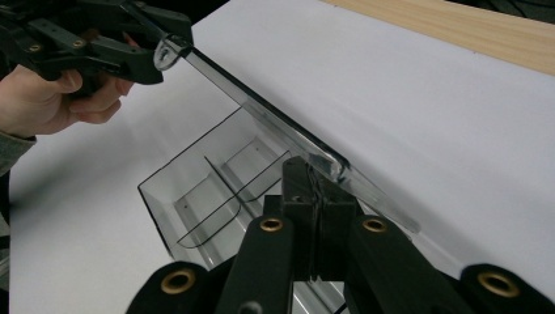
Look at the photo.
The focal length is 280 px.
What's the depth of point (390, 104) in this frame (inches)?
10.8in

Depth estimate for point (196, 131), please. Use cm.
33.4cm

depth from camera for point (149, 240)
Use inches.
10.5in

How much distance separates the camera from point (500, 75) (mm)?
255mm

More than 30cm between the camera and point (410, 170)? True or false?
False

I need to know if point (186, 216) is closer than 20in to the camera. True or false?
True

